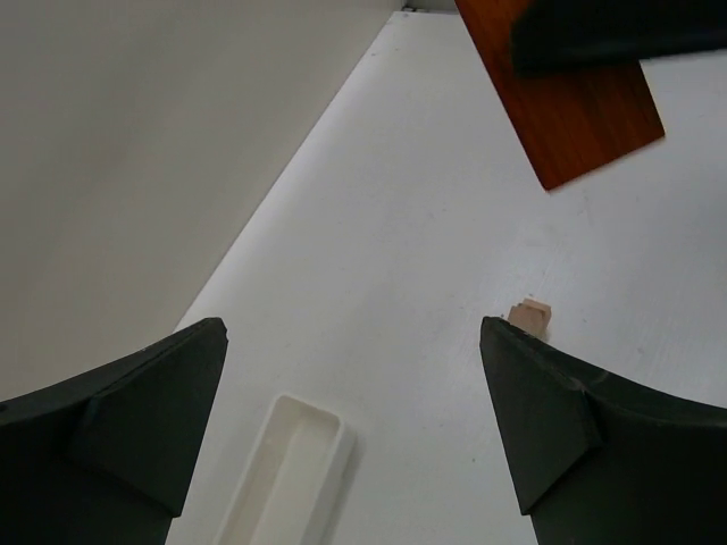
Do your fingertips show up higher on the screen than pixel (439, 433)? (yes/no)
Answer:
Yes.
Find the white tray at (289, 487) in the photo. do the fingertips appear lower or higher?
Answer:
In the photo, the fingertips appear higher than the white tray at (289, 487).
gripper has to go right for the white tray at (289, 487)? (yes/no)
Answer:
no
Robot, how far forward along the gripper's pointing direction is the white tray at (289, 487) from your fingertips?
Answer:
It's 5.6 centimetres.
